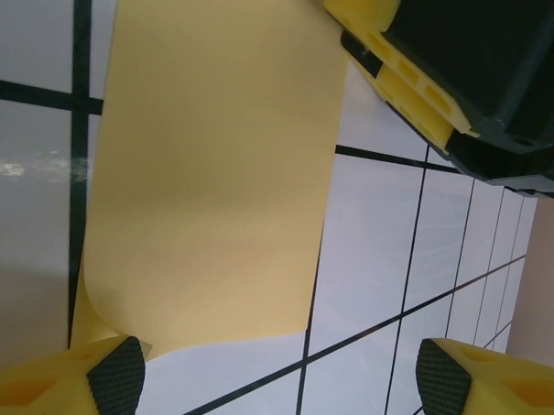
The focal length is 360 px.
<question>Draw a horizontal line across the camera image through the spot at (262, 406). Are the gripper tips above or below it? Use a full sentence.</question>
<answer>The gripper tips appear above the spot at (262, 406) in the camera image.</answer>
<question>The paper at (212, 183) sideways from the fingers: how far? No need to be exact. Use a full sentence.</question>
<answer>The side-to-side move that centers the gripper on the paper at (212, 183) is 2 cm left.</answer>
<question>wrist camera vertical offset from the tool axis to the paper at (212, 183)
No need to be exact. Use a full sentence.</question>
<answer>The vertical component of the paper at (212, 183)'s offset from the gripper axis, in the wrist image, is 3 cm up.</answer>
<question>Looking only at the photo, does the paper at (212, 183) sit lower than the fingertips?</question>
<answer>No.</answer>
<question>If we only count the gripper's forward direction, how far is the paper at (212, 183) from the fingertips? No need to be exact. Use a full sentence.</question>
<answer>The forward offset of the paper at (212, 183) from the gripper's fingertips along the gripper's pointing direction is 4 cm.</answer>
